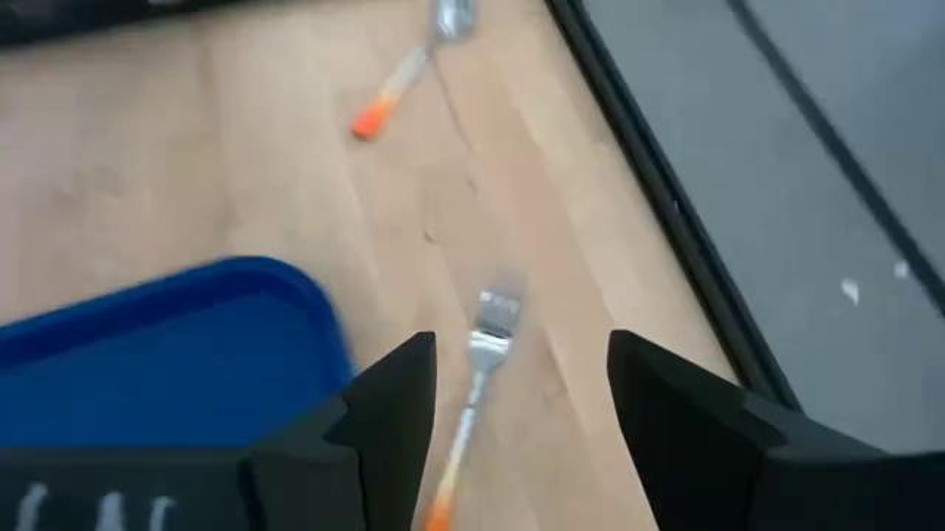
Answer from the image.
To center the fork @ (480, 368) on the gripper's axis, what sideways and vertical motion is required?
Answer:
0.3 inches to the left, 4.4 inches down
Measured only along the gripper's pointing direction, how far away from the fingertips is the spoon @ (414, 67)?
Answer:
12.8 inches
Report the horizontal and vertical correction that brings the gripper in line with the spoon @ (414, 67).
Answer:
2.4 inches to the left, 2.9 inches up
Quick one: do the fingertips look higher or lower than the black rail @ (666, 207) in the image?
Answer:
Lower
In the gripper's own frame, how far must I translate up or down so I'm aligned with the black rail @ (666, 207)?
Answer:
0.9 inches down
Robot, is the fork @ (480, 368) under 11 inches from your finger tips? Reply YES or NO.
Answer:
YES
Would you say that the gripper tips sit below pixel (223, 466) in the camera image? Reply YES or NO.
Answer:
NO
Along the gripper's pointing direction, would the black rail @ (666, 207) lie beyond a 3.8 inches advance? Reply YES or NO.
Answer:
YES
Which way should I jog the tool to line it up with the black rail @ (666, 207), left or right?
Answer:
Right
